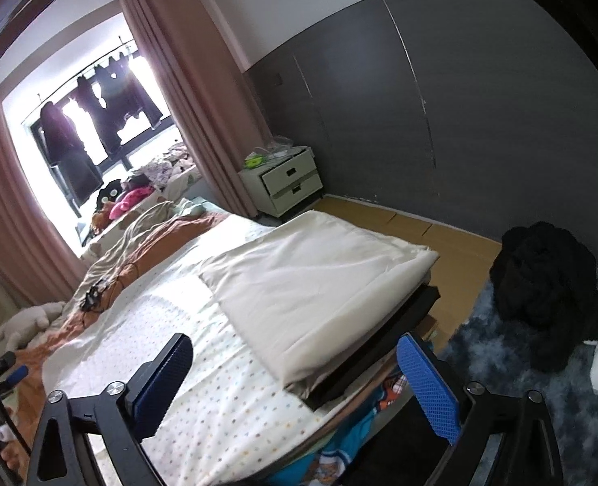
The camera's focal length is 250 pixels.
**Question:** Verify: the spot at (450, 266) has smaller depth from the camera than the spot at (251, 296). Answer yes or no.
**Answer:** no

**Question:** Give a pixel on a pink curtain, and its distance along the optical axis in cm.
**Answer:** (209, 107), 152.3 centimeters

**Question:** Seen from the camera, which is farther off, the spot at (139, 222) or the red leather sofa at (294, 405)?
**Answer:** not in the image

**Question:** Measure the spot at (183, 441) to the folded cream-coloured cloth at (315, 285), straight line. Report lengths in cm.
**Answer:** 38.6

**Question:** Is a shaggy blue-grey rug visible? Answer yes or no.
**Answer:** yes

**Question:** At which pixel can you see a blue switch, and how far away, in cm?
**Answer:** no blue switch in view

